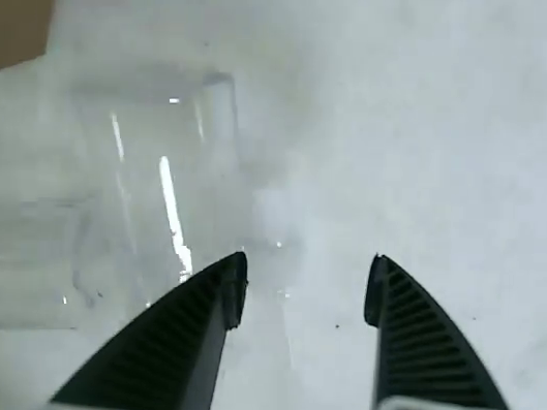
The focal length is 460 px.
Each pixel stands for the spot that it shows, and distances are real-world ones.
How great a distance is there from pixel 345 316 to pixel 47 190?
12.0 centimetres

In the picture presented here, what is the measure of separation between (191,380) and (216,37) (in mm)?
102

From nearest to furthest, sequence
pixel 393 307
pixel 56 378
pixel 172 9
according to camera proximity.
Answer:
pixel 393 307, pixel 172 9, pixel 56 378

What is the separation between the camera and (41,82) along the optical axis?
152 millimetres

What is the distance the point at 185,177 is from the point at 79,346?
90 millimetres

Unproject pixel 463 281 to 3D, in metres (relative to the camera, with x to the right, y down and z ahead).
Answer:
(0.072, 0.029, 0.176)

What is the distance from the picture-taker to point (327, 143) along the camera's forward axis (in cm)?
15.7

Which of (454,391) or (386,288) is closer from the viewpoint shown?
(454,391)

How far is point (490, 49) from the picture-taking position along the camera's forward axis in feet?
0.47

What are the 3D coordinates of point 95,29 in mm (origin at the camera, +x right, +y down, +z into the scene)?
(-54, -54, 146)

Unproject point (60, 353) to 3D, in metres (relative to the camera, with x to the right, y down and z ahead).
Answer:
(-0.089, 0.062, 0.195)

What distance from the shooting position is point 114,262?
0.18 meters

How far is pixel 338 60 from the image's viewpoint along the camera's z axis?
0.15 m

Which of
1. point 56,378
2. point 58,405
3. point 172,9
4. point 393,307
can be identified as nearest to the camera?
point 58,405

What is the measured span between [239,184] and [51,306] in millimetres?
92

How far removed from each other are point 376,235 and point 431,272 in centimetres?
2.6

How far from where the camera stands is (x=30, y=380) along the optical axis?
201mm

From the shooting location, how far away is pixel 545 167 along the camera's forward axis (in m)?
0.16

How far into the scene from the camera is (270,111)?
0.504 ft

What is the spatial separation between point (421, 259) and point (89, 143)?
4.91 inches

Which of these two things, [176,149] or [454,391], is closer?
[454,391]

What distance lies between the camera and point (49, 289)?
18.2 cm

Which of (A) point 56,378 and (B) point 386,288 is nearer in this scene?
(B) point 386,288
